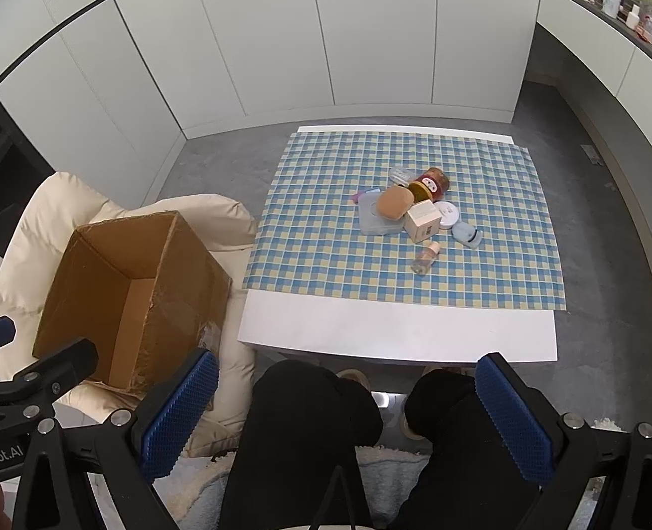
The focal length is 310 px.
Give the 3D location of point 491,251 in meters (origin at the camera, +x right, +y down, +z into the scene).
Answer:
(0.297, -0.027, 0.506)

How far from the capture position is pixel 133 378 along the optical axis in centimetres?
31.8

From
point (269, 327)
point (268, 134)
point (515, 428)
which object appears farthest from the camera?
point (268, 134)

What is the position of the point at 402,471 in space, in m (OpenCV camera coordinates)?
(0.108, 0.300, 0.370)

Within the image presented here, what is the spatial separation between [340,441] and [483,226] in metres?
0.448

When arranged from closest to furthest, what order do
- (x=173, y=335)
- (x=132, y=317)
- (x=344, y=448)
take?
(x=344, y=448) → (x=173, y=335) → (x=132, y=317)

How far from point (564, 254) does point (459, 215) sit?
0.785m

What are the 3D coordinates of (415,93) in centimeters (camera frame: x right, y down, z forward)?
(41.0, -82.1, 128.2)

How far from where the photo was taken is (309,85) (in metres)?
1.337

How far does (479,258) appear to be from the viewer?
0.504m

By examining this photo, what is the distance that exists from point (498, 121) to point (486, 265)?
122.9 cm

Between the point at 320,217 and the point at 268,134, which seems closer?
the point at 320,217

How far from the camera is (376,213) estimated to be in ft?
1.897

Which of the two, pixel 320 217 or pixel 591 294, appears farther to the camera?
pixel 591 294

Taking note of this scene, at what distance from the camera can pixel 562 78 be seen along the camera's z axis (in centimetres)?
135.0

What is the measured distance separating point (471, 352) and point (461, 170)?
38.3 cm

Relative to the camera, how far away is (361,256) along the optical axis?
0.542 metres

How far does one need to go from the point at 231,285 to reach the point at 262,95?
4.006ft

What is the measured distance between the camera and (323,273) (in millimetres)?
537

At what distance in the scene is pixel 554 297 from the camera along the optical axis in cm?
44.8

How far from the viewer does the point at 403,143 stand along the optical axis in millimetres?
662

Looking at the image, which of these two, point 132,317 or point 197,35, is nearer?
point 132,317

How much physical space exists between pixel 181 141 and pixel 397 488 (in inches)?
75.59
